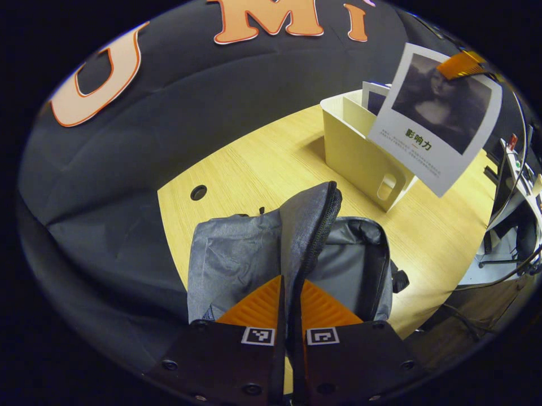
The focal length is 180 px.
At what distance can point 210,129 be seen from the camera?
0.506 meters

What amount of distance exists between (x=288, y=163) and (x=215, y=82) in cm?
34.0

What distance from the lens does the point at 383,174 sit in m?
0.284

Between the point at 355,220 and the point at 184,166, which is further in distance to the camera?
the point at 184,166

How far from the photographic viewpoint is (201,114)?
1.440ft

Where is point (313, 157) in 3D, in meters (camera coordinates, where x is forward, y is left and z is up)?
(0.488, -0.118, 0.147)

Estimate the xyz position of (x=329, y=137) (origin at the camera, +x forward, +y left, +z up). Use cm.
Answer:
(36.0, -12.8, 16.6)

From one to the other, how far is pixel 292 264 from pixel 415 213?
0.385 metres

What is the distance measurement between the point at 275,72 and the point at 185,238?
61.0 cm

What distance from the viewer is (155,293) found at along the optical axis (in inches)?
22.89

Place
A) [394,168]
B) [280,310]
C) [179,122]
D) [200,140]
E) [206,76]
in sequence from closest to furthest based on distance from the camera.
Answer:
[280,310], [394,168], [206,76], [179,122], [200,140]

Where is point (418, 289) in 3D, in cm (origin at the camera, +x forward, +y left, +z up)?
(23.6, -29.8, -20.4)

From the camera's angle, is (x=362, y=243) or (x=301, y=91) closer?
(x=362, y=243)

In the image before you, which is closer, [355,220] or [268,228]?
[355,220]

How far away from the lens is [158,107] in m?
0.338

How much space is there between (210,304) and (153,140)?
49.0cm

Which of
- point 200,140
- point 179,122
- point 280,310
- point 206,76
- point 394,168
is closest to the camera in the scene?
point 280,310

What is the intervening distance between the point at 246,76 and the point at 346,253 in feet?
1.857

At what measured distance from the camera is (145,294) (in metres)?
0.536

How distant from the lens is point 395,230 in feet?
1.061

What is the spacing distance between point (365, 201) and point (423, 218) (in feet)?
0.531

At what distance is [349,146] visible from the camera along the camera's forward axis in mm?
324

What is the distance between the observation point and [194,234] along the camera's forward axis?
0.374 metres
